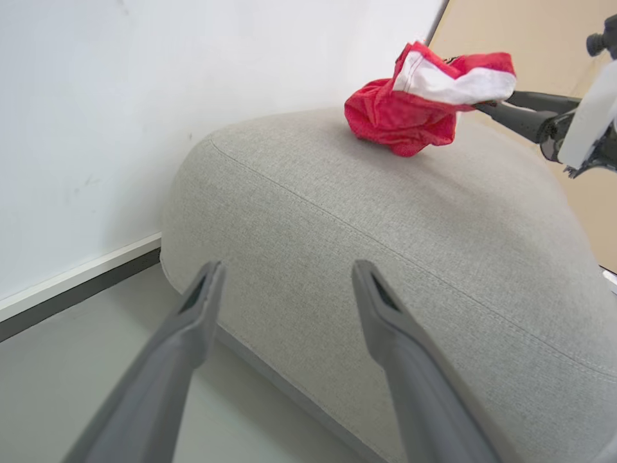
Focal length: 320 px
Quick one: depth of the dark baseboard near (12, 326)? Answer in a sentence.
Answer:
Looking through the camera, the dark baseboard near (12, 326) is about 399 mm away.
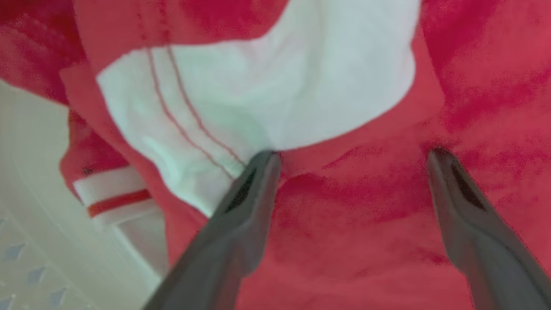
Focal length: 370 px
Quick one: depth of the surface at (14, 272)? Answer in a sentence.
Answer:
Looking through the camera, the surface at (14, 272) is about 171 mm away.
